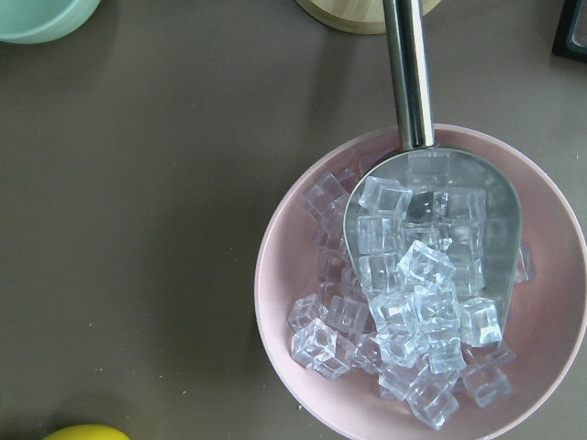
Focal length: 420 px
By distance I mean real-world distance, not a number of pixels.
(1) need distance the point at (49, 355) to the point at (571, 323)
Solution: 0.398 m
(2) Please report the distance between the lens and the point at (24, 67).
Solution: 0.348 m
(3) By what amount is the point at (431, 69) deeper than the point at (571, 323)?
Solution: 0.079 m
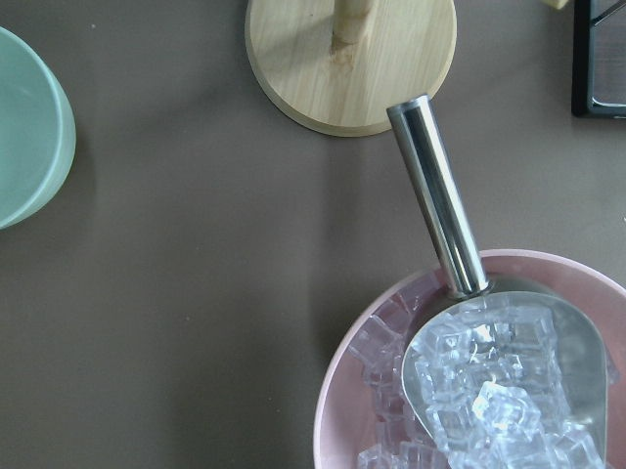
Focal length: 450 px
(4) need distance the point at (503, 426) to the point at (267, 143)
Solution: 0.234 m
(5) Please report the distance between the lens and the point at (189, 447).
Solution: 0.330 m
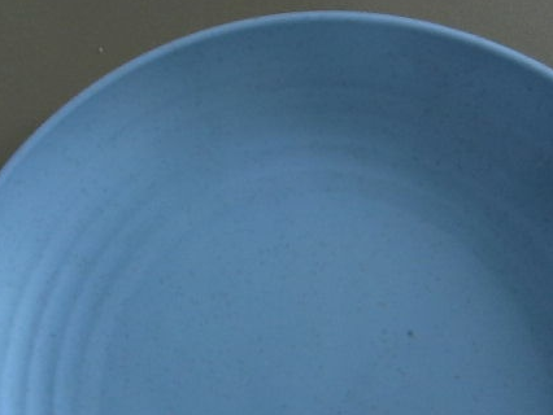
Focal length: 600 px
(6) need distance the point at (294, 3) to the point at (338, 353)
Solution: 0.110 m
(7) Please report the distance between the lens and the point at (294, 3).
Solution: 0.191 m
